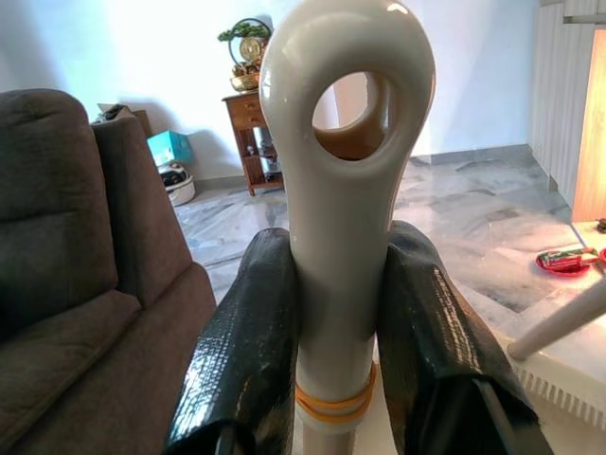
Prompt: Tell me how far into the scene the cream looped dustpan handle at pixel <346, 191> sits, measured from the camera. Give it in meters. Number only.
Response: 0.066

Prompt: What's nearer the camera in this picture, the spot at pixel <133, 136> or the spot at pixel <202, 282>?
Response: spot at pixel <133, 136>

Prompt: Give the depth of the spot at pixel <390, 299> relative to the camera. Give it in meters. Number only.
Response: 0.076

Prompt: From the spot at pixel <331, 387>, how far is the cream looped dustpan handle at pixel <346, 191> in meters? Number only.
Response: 0.055

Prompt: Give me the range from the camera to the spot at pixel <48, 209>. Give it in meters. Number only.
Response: 0.708

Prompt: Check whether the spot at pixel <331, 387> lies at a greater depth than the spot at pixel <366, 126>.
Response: yes

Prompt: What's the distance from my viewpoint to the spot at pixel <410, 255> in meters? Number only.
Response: 0.083

